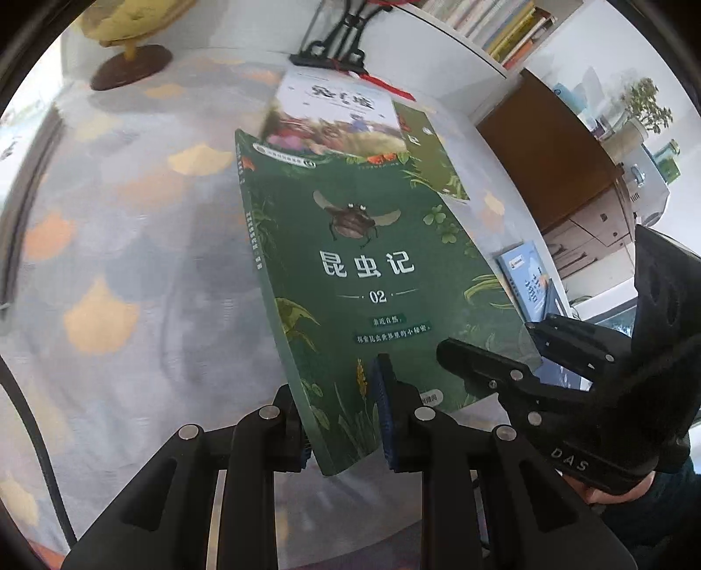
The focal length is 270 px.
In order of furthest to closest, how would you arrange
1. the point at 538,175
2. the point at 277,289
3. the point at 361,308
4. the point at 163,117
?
the point at 538,175
the point at 163,117
the point at 361,308
the point at 277,289

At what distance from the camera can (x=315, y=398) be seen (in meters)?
0.089

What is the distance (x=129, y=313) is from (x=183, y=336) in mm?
39

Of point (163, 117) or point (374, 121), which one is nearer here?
point (163, 117)

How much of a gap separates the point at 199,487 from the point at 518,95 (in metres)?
0.833

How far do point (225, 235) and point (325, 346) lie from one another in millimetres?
108

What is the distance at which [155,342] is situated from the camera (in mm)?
123

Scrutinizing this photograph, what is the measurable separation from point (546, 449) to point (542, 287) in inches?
13.02

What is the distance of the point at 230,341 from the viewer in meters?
0.144

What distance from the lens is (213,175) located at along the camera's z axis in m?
0.177

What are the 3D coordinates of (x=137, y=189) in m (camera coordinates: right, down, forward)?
(-0.158, -0.077, 0.145)

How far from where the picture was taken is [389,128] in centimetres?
29.7

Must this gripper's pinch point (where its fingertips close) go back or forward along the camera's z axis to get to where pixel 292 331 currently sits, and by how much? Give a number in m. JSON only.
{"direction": "back", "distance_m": 0.030}

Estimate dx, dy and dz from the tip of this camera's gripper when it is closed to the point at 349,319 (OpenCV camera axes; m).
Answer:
(0.001, -0.021, 0.012)

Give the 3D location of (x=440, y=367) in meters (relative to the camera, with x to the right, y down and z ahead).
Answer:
(0.054, 0.044, 0.147)

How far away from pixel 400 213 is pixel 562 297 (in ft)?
1.319

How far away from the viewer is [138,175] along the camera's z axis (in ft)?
0.488

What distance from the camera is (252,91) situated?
0.239m

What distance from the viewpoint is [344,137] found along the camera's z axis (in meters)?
0.250

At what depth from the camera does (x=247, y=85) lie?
0.244 meters

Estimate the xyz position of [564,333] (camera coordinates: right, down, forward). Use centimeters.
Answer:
(14.3, 2.7, 13.5)

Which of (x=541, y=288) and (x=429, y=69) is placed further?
(x=429, y=69)

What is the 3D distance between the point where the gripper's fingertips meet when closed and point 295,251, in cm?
6.2

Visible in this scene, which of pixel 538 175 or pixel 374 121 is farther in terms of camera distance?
pixel 538 175

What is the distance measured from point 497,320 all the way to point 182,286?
7.80 inches

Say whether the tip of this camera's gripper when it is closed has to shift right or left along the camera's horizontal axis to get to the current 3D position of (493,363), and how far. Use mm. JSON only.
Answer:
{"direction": "right", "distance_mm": 75}

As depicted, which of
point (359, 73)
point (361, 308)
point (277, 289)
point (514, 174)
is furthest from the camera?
point (514, 174)
